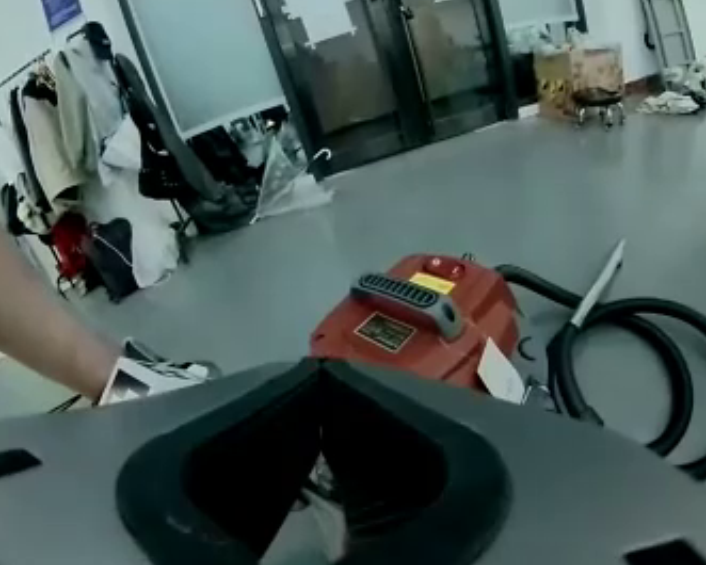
<question>Locate a clothes rack with one point.</question>
<answer>(94, 156)</answer>
